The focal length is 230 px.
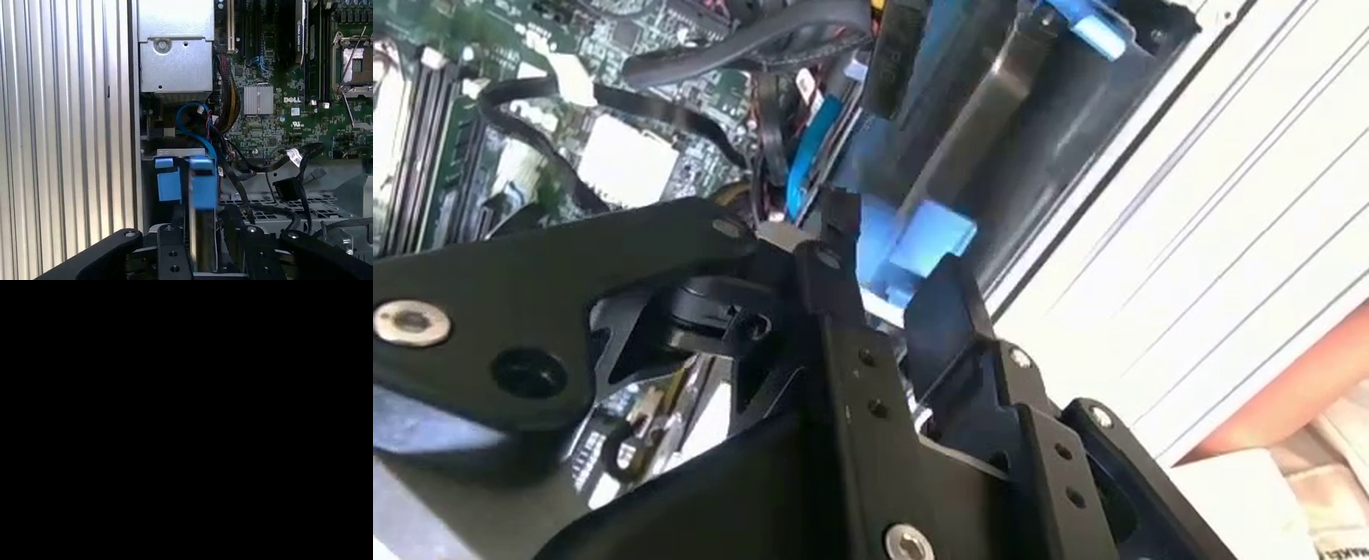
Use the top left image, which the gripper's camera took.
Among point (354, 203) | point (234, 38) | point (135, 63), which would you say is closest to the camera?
point (135, 63)

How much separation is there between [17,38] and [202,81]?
337 mm

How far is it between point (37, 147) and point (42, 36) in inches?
6.89

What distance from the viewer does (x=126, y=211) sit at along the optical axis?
1.225 feet

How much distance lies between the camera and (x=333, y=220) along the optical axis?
0.267 meters

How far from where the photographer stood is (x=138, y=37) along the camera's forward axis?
0.640ft

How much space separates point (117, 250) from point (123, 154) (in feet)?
0.938

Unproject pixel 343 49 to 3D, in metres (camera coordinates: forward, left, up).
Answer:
(0.342, -0.235, 0.140)

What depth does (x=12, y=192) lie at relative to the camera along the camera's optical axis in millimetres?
370

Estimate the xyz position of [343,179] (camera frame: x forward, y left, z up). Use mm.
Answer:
(366, -252, -60)

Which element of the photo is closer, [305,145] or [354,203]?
[354,203]

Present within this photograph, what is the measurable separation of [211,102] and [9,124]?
0.320 m

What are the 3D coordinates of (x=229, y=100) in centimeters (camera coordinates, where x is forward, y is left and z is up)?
(26.6, -5.0, 4.9)

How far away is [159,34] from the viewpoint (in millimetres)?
195

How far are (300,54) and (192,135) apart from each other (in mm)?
162

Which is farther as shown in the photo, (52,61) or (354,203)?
(52,61)

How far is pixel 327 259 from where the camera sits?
8.8 cm

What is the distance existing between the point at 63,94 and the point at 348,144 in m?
0.450

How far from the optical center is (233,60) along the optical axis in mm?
340

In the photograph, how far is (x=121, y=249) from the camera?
0.095m

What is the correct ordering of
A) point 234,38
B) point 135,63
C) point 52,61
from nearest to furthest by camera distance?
point 135,63
point 234,38
point 52,61

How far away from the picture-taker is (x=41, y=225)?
1.213ft
